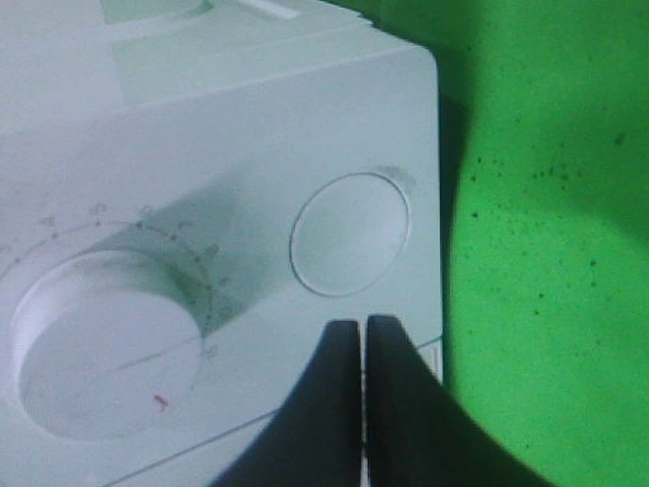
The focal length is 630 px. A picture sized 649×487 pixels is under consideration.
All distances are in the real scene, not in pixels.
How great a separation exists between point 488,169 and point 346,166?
0.135 ft

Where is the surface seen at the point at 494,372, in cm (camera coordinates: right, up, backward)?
(5.2, -3.9, -19.4)

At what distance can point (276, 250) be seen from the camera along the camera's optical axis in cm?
15.5

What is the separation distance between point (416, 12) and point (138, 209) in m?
0.102

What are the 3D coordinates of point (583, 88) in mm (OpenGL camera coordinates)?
(56, 33, -133)

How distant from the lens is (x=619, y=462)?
15.5cm

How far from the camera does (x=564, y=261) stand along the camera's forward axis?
15.5 cm

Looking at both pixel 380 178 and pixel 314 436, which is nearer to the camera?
pixel 314 436

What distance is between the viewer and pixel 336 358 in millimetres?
101

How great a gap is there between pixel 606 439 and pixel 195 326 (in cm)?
10.3

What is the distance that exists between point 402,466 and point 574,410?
10.9 cm

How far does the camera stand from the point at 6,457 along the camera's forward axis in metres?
0.154

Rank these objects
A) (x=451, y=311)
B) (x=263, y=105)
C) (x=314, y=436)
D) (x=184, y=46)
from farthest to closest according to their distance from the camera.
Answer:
(x=451, y=311) → (x=184, y=46) → (x=263, y=105) → (x=314, y=436)

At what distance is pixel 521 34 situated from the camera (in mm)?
148

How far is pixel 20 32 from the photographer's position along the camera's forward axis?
195 mm

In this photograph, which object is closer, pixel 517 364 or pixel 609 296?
pixel 609 296

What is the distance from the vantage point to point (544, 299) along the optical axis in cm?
16.6

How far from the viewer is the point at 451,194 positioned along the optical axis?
18.7cm

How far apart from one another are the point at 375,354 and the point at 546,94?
0.261 ft

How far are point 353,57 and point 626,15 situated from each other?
0.058m

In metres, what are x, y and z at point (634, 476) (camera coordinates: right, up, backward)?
(0.073, -0.054, -0.152)

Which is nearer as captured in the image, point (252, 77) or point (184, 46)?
point (252, 77)

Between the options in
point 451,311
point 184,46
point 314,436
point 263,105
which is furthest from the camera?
point 451,311
